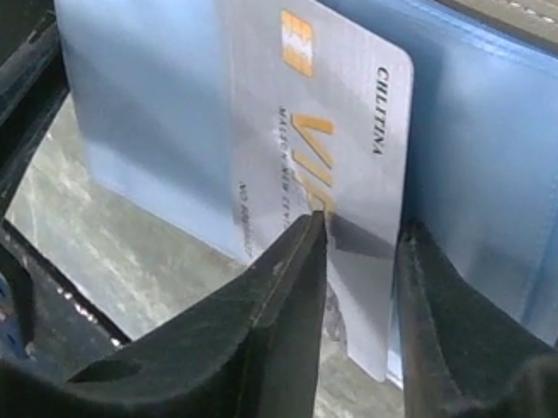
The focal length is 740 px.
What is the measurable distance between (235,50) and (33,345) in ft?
0.936

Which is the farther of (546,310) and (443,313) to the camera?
(546,310)

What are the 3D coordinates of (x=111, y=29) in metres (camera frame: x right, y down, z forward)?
(-0.038, -0.041, 0.172)

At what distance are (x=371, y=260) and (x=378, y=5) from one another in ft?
0.177

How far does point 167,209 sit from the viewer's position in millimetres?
205

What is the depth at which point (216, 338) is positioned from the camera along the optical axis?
0.288ft

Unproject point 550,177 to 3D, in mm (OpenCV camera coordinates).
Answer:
(45, -5, 117)

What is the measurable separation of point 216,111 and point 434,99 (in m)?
0.058

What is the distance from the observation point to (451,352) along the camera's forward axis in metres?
0.079

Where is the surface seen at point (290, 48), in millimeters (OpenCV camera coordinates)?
(2, -30, 138)

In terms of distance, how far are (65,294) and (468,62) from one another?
260 millimetres

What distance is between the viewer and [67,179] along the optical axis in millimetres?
278

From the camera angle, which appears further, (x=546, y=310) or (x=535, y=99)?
(x=546, y=310)

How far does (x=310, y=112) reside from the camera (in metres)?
0.143

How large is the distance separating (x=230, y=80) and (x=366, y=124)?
37mm

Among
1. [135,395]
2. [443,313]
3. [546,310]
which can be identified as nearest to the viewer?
[135,395]

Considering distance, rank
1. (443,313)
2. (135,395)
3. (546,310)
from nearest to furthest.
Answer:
(135,395) < (443,313) < (546,310)

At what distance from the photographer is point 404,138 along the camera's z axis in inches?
5.02

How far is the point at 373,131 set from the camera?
13.2cm

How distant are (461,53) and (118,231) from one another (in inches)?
6.97

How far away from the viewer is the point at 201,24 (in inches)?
6.04

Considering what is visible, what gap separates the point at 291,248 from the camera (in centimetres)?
12.4
